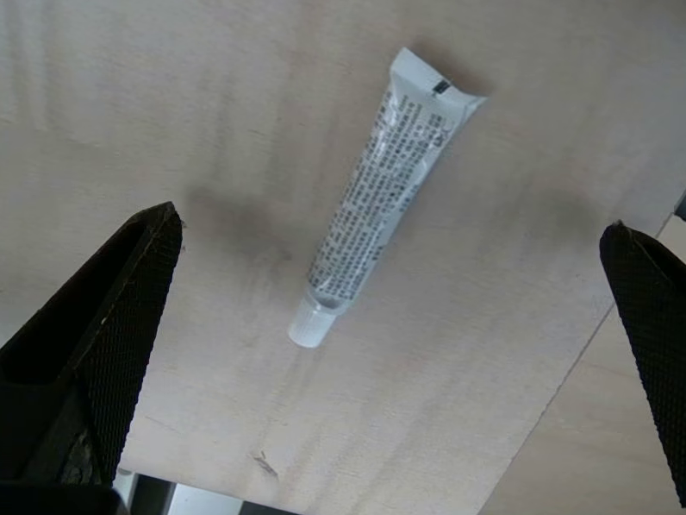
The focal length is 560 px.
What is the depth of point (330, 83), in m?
0.112
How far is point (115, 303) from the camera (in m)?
0.090
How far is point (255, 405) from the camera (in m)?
0.156
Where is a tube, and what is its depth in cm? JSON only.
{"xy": [386, 195], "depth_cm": 11.9}
